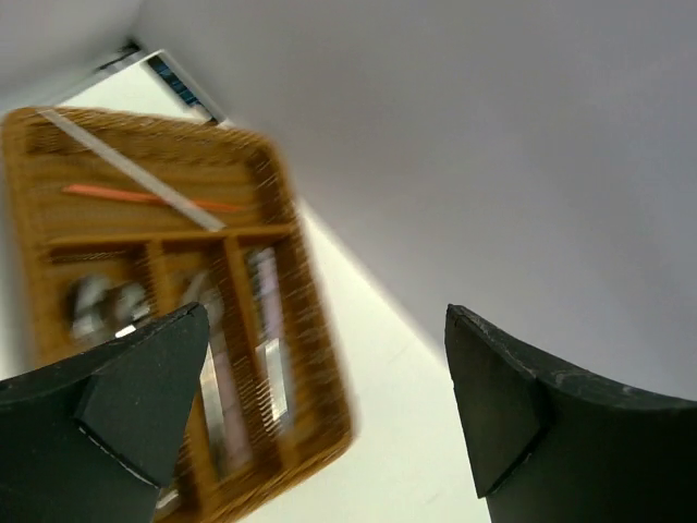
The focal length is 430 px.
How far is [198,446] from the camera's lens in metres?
0.393

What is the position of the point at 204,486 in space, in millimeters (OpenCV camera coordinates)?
(-123, 200, 383)

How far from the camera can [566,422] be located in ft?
0.223

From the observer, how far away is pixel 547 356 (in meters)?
0.096

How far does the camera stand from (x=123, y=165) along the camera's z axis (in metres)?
0.449

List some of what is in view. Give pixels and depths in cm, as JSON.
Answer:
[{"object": "tray", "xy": [278, 207], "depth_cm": 54.7}, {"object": "white chopstick", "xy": [131, 172], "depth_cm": 45.5}, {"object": "red chopstick", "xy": [142, 197], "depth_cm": 45.7}]

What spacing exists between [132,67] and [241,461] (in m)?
0.472

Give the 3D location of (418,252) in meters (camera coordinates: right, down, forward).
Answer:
(0.114, -0.020, 0.625)

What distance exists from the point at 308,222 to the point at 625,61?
1.351 ft

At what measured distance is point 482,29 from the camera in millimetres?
400

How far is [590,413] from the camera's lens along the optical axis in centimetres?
6.1

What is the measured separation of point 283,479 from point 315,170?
384 mm

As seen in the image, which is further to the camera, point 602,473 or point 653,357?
point 653,357

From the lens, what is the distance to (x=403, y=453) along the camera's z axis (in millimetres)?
624

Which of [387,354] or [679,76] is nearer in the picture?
[679,76]

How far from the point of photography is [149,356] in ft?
0.347

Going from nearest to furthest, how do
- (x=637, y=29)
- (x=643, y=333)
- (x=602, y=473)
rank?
(x=602, y=473)
(x=637, y=29)
(x=643, y=333)

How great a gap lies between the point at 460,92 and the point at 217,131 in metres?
0.273
